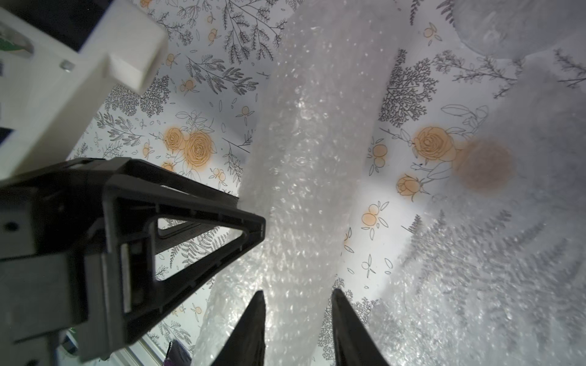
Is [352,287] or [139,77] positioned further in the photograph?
[352,287]

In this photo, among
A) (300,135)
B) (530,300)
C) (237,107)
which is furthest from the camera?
(237,107)

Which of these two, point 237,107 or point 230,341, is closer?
point 230,341

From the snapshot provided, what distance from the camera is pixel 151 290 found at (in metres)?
0.09

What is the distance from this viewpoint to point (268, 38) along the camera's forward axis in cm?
22.6

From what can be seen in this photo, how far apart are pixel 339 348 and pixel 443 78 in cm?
20.6

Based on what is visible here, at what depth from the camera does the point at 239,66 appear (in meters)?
0.24

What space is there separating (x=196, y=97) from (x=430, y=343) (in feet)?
1.13

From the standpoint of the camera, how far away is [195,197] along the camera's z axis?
99 millimetres

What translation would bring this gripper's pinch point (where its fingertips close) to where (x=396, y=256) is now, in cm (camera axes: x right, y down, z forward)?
(9.2, 1.1, 9.3)

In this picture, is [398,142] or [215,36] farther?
[215,36]

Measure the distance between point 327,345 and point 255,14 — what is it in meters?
0.34

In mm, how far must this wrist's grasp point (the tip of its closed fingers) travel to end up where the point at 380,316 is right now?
140

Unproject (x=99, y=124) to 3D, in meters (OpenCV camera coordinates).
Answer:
(-0.298, -0.085, 0.311)

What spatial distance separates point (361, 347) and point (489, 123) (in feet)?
0.64

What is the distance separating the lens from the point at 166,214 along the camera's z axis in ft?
0.29

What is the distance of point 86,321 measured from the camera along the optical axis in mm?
75

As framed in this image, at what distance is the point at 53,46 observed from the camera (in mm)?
81

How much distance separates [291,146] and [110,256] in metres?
0.10

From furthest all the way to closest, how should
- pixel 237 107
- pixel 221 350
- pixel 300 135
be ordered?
pixel 237 107, pixel 300 135, pixel 221 350

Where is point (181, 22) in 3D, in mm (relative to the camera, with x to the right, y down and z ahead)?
(-147, -195, 263)

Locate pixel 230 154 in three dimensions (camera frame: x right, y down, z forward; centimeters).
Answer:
(-7.6, -3.3, 24.1)

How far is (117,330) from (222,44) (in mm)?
267

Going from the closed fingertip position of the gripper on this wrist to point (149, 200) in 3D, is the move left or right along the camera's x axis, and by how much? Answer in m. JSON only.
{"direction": "left", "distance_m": 0.059}

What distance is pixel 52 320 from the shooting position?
68 mm

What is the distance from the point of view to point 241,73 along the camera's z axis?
237 millimetres

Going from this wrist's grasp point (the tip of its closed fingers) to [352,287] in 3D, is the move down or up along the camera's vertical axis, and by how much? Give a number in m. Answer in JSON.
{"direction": "down", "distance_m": 0.043}
